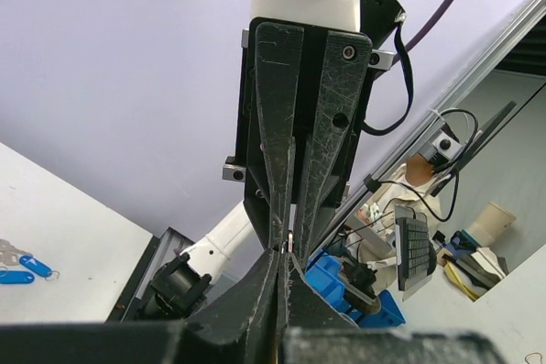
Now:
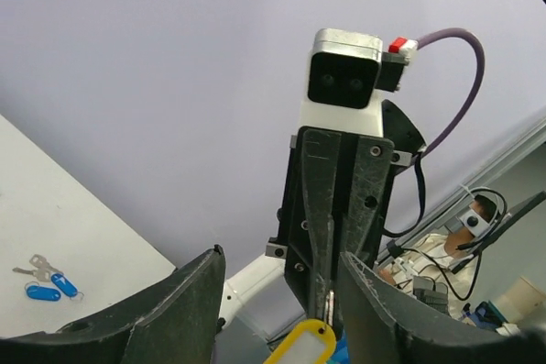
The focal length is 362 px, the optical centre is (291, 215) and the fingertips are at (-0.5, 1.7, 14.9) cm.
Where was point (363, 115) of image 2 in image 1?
[334, 0]
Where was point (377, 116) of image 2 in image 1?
[354, 2]
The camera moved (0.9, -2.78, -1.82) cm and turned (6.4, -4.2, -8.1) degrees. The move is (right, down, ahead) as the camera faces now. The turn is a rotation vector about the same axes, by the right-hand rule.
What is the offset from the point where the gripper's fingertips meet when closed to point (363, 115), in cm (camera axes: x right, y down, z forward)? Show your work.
Same point in image 1: (334, 0)
Lens distortion: small
Corrected for the turn = (334, 0) rotated by (-6.4, 4.2, 8.1) degrees = (384, 58)
Disparity in y = 58 − 115 = -57 px
Pixels from centre = 58 − 215 = -157 px
Depth = (focal length × move down − pixels from centre × move ahead) ÷ disparity = (362 × (-2.78) − (-157) × (-1.82)) ÷ (-57) = (-1006.36 − 285.74) ÷ (-57) = -1292.1 ÷ (-57) = 22.7 cm
Right of the camera = (x − centre x) × depth ÷ focal length = (363 − 291) × 22.7 ÷ 362 = 4.5 cm
Down from the camera = (y − centre y) × depth ÷ focal length = (115 − 215) × 22.7 ÷ 362 = -6.3 cm
From the fingertips = (right, down, depth) − fingertips = (4.5, -6.3, 22.7) − (-0.5, 1.7, 14.9) = (5.0, -8.0, 7.8) cm
Is that point where the fingertips would close? no
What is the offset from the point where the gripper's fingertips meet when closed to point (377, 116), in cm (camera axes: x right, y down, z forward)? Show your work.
Same point in image 1: (354, 2)
Lens distortion: small
Corrected for the turn = (354, 2) rotated by (-6.4, 4.2, 8.1) degrees = (403, 62)
Disparity in y = 62 − 116 = -54 px
Pixels from centre = 62 − 215 = -153 px
Depth = (focal length × move down − pixels from centre × move ahead) ÷ disparity = (362 × (-2.78) − (-153) × (-1.82)) ÷ (-54) = (-1006.36 − 278.46) ÷ (-54) = -1284.82 ÷ (-54) = 23.8 cm
Right of the camera = (x − centre x) × depth ÷ focal length = (377 − 291) × 23.8 ÷ 362 = 5.7 cm
Down from the camera = (y − centre y) × depth ÷ focal length = (116 − 215) × 23.8 ÷ 362 = -6.5 cm
From the fingertips = (right, down, depth) − fingertips = (5.7, -6.5, 23.8) − (-0.5, 1.7, 14.9) = (6.2, -8.2, 8.9) cm
Is that point where the fingertips would close? no
